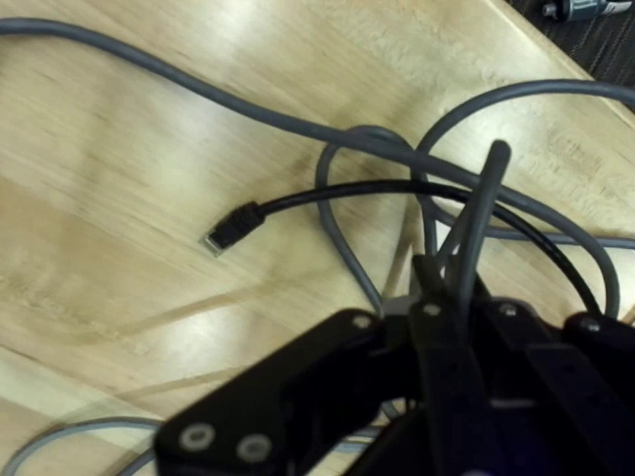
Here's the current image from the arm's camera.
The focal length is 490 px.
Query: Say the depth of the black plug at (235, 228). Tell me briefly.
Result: Maybe 22.5 cm.
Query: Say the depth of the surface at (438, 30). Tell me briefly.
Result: Maybe 20.9 cm.
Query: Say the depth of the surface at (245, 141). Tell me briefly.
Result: Maybe 22.1 cm.
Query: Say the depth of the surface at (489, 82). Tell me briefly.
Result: Maybe 21.7 cm.
